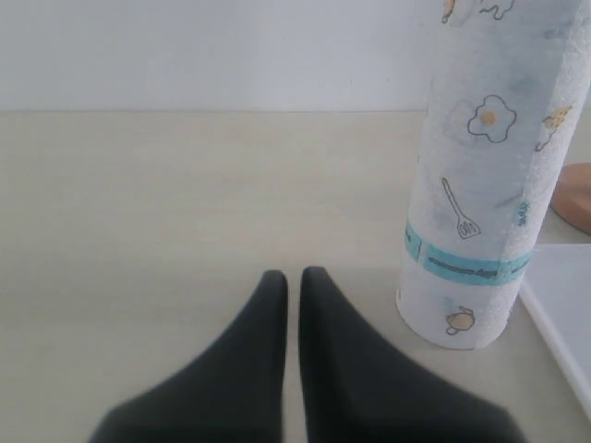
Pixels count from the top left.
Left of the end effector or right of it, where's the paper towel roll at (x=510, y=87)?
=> Right
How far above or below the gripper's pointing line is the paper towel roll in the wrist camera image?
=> Up 0.045 meters
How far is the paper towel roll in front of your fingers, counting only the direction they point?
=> About 0.129 meters
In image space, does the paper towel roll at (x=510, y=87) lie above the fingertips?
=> Yes
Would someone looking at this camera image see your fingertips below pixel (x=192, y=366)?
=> No
